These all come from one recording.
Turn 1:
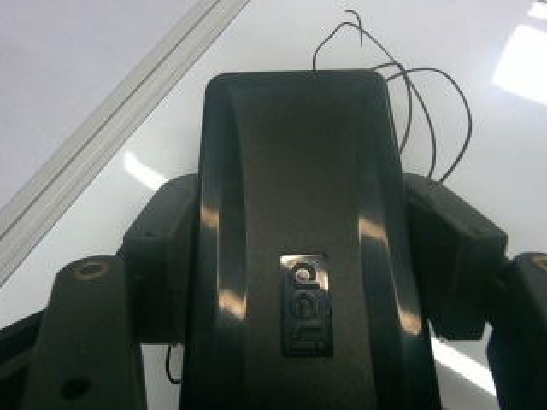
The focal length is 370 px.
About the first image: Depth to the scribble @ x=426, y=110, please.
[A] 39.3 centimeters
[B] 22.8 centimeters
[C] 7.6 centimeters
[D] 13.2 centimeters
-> [D]
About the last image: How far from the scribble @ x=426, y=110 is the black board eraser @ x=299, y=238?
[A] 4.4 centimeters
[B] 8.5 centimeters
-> [B]
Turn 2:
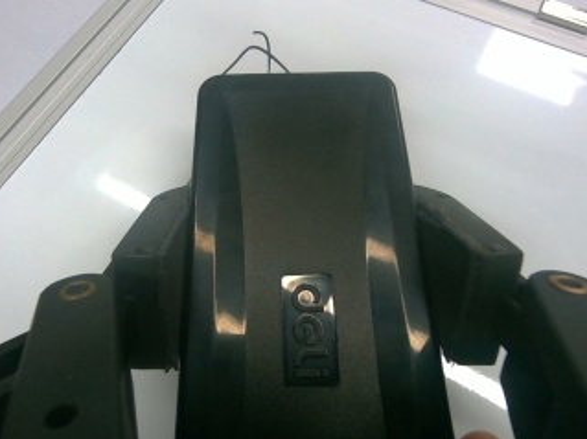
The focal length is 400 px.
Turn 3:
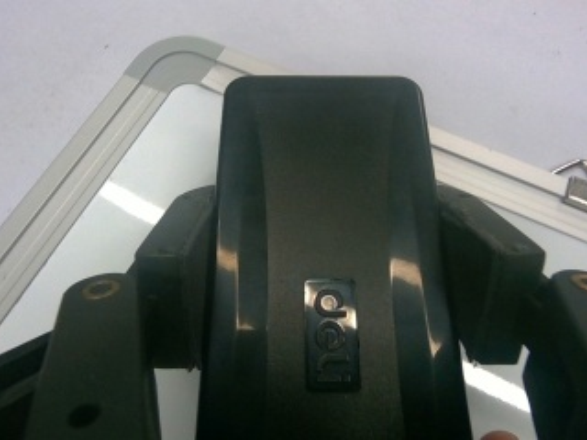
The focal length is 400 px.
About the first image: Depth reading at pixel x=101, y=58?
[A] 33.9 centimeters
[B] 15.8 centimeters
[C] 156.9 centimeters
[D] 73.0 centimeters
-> [B]
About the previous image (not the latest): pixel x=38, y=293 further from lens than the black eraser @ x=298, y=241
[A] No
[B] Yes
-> [B]
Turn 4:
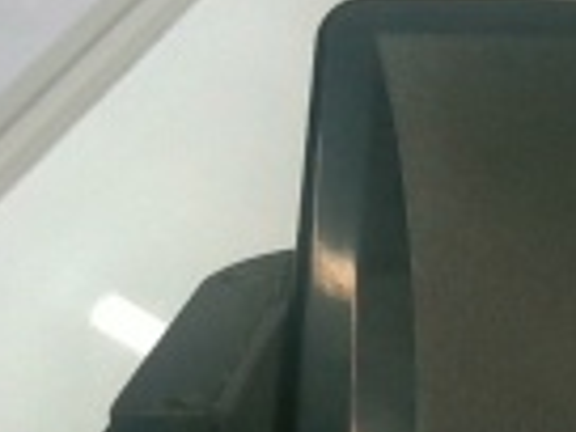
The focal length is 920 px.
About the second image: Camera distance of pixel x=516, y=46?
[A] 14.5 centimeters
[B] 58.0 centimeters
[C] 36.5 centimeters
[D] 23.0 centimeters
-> [A]
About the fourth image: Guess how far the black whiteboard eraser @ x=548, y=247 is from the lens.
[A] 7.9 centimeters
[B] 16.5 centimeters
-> [A]
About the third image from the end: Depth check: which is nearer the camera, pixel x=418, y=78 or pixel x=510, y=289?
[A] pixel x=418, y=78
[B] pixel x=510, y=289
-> [B]
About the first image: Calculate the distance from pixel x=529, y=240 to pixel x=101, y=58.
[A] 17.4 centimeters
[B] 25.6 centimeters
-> [A]
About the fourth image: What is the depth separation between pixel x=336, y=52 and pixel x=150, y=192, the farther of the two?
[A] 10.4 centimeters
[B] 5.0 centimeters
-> [A]
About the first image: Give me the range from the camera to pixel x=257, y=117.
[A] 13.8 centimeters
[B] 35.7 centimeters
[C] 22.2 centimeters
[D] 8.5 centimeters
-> [D]
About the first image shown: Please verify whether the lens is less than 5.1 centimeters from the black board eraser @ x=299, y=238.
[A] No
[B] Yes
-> [A]
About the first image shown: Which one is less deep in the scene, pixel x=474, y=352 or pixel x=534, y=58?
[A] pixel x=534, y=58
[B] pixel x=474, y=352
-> [B]
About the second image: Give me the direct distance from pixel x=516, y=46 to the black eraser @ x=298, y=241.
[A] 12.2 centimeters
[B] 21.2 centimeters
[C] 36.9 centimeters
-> [A]
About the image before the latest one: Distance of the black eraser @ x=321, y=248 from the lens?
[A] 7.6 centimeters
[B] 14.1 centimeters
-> [A]
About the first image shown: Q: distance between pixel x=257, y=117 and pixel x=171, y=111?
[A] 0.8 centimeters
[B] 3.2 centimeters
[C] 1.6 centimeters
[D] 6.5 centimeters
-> [D]
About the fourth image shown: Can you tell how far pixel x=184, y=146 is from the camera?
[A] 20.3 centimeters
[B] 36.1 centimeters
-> [A]
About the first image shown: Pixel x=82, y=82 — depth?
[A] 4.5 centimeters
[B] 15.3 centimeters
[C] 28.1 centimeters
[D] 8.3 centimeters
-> [B]
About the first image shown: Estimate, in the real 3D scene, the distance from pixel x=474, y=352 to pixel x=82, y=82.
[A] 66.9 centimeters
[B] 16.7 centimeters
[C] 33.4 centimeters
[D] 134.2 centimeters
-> [B]
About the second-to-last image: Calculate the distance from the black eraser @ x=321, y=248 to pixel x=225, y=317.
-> 2.2 centimeters
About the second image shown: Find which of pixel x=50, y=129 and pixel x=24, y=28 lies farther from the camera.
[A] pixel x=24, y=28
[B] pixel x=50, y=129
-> [A]
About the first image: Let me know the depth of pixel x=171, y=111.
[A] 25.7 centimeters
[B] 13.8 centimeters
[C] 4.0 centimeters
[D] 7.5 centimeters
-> [B]
